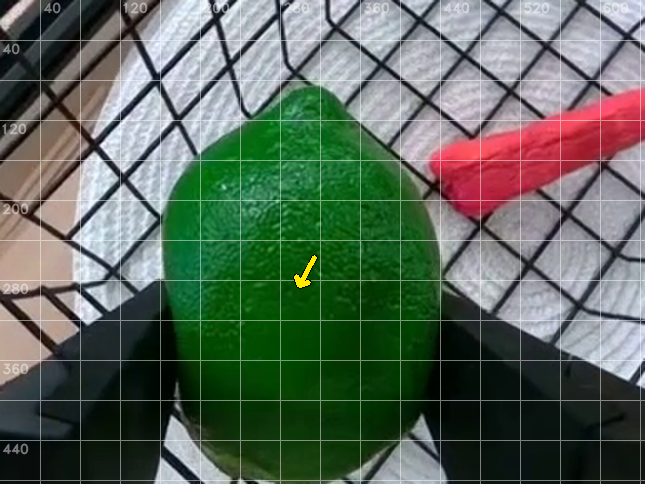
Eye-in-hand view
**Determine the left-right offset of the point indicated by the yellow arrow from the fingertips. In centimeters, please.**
0.3 cm left

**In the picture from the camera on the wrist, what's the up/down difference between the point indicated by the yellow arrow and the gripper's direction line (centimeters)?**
1.8 cm up

